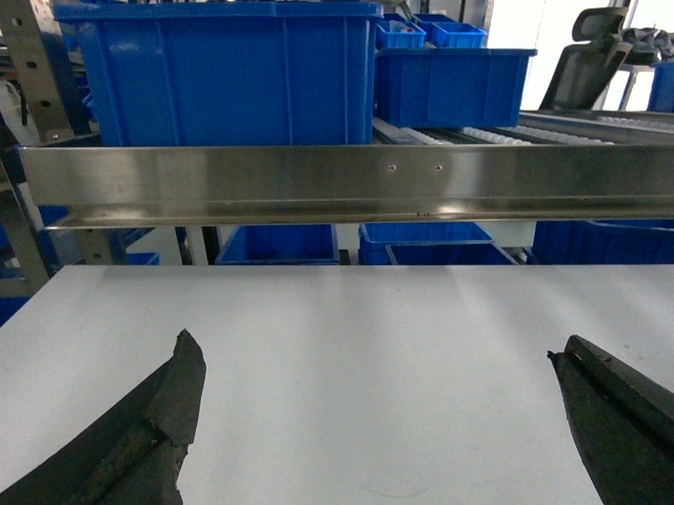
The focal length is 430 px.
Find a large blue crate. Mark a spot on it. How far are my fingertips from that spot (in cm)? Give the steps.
Where the fingertips would meet: at (386, 358), depth ≈ 10.0 cm
Large blue crate: at (223, 73), depth ≈ 47.6 cm
Forward = object depth - fingertip depth = 47.6 - 10.0 = 37.6 cm
Right of the fingertips ≈ -15.0 cm
Down from the fingertips ≈ -23.6 cm
Distance = sqrt(forward^2 + right^2 + down^2) = sqrt(37.6^2 + (-15.0)^2 + (-23.6)^2) = 46.9 cm
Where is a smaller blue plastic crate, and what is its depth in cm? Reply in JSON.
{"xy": [291, 237], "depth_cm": 164.7}
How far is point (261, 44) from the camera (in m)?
0.464
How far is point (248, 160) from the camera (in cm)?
50.5
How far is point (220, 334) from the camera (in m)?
0.493
